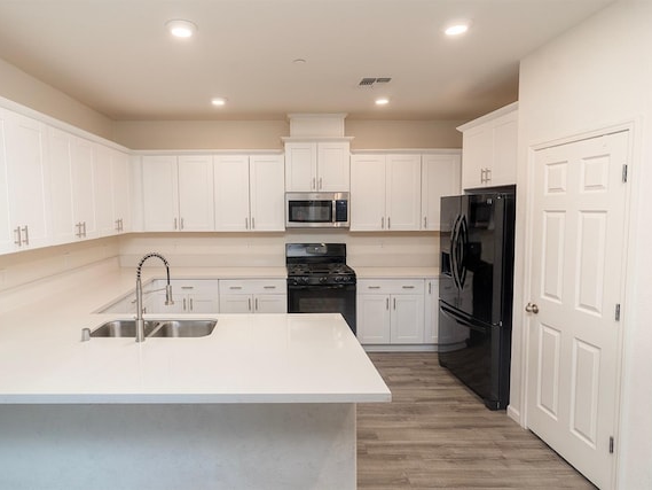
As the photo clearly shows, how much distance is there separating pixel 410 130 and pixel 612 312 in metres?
3.32

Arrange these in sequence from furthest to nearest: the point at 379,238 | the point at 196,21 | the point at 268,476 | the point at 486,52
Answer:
the point at 379,238
the point at 486,52
the point at 196,21
the point at 268,476

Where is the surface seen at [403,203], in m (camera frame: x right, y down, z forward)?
(0.90, -0.47, 4.64)

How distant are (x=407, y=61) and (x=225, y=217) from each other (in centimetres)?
263

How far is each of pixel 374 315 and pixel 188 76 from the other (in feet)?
9.48

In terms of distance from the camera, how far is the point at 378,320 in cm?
439

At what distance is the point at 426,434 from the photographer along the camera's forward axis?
2.82m

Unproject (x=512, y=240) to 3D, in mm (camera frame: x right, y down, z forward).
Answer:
(1381, -34, 2986)

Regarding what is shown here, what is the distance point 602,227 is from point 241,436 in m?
2.15

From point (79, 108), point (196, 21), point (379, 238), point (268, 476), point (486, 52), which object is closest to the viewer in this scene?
point (268, 476)

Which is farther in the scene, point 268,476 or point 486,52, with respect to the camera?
point 486,52

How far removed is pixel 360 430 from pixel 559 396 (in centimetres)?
132

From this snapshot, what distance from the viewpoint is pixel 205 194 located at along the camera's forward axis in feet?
15.1

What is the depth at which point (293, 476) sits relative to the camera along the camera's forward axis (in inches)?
74.0

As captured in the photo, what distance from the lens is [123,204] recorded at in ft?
14.0

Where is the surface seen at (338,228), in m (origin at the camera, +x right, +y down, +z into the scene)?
(0.15, -0.20, 4.91)

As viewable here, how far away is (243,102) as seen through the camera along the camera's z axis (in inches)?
158

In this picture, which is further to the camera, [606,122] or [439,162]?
[439,162]

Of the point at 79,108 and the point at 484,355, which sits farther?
the point at 79,108

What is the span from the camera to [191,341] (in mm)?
2112

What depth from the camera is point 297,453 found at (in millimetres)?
1877

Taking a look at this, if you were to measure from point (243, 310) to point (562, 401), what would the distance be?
2.98 meters

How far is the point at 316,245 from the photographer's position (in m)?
4.93
